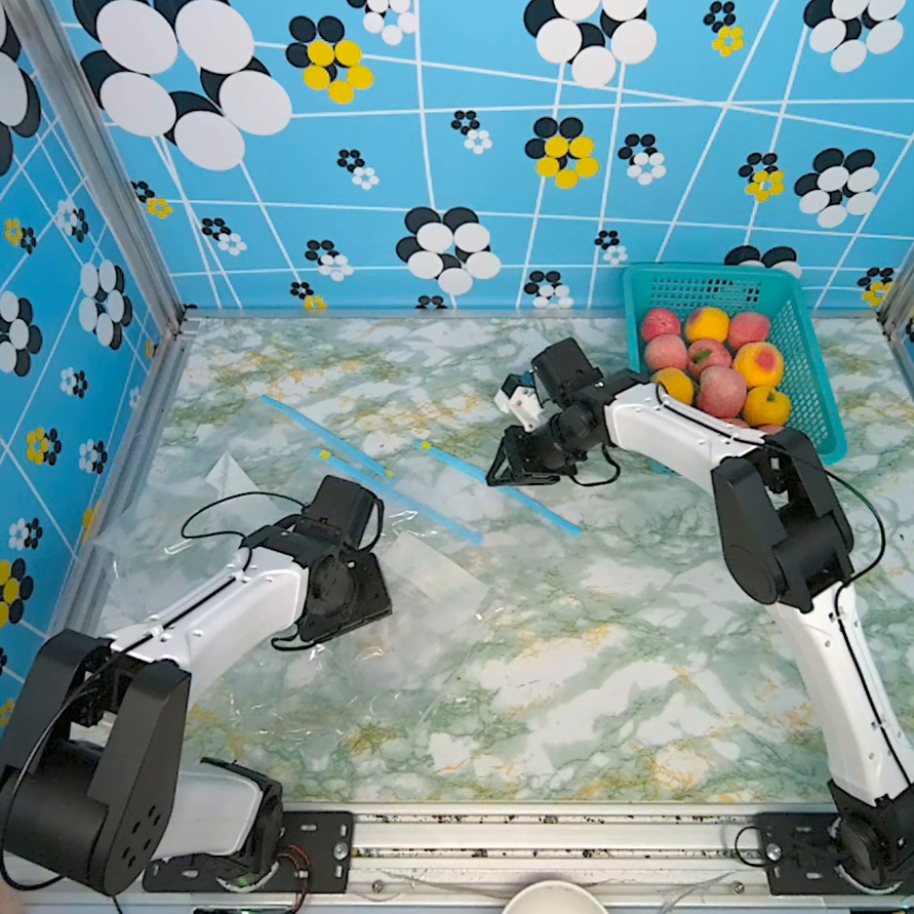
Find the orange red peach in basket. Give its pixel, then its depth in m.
(759, 363), 1.078 m
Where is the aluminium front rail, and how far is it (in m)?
(432, 885), 0.737 m
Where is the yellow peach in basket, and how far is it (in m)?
(710, 323), 1.139 m
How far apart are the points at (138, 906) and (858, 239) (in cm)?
124.5
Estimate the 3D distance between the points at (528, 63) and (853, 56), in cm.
40.4
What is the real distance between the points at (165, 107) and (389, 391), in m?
0.486
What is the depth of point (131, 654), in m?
0.464
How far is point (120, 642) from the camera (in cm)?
47.5
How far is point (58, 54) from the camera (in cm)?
90.8
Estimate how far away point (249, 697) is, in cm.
85.1
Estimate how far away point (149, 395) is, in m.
1.181
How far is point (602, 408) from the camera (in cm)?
79.1
